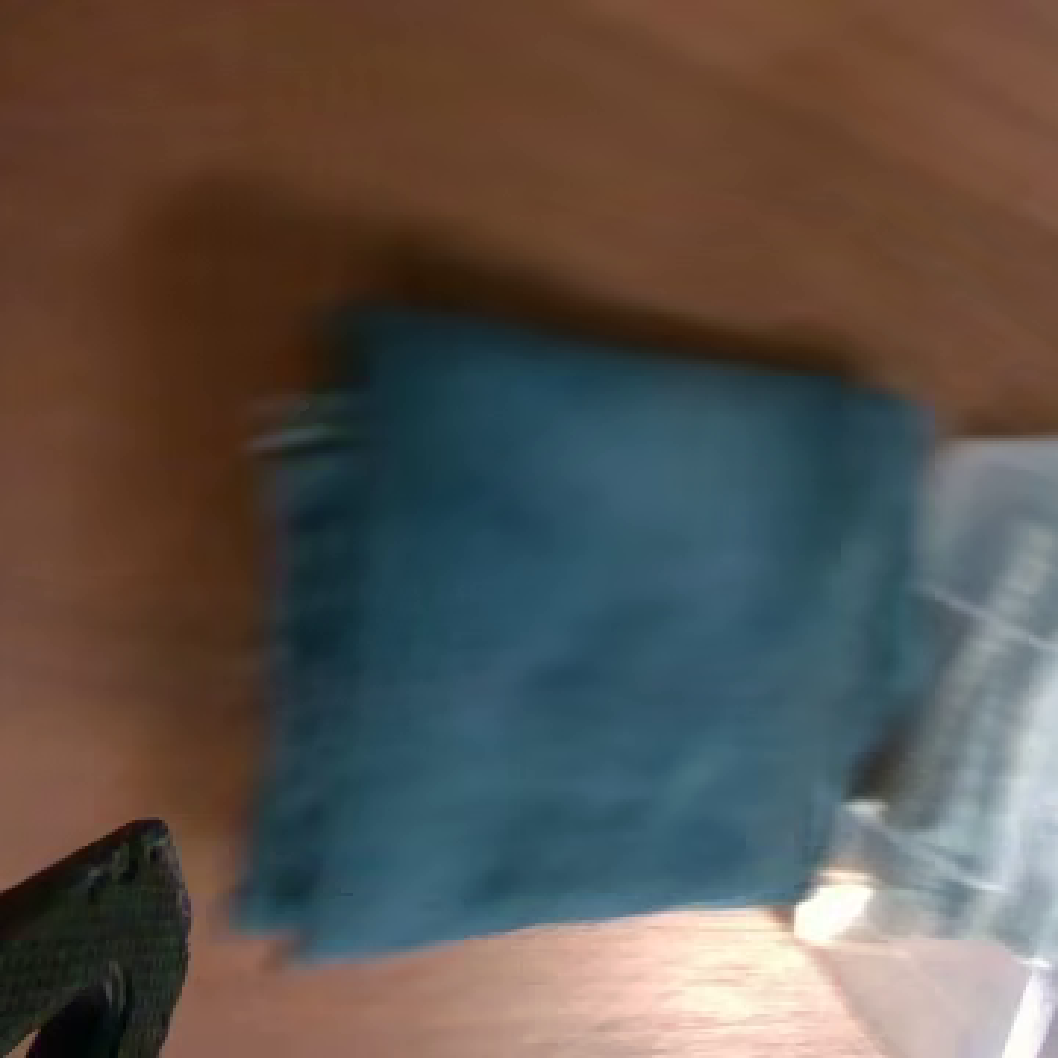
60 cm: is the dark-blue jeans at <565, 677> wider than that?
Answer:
no
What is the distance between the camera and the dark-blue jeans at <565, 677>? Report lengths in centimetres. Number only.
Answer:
30.4
